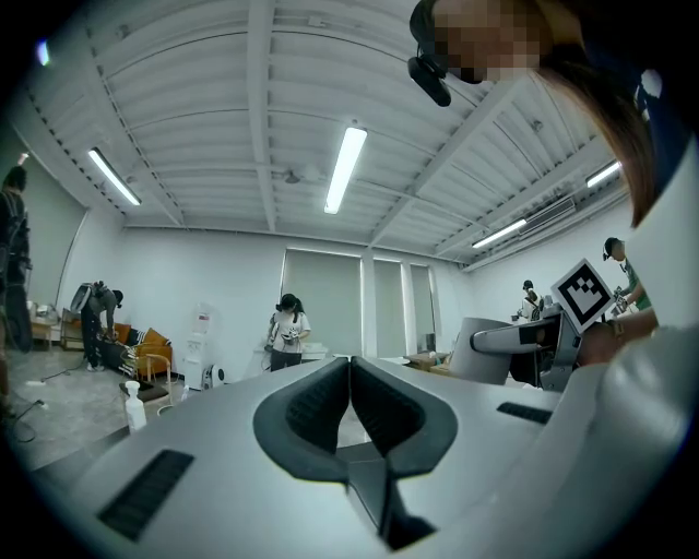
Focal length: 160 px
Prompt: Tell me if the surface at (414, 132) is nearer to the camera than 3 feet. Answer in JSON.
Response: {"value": false}

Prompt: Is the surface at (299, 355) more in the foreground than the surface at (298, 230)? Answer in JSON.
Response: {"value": true}

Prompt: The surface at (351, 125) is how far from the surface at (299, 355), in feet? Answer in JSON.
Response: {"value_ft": 8.7}

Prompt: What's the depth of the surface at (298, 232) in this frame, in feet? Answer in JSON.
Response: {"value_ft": 10.3}

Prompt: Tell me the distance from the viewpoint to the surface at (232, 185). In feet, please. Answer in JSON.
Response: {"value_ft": 6.7}

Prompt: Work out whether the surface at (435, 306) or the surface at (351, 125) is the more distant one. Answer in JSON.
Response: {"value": "surface at (435, 306)"}

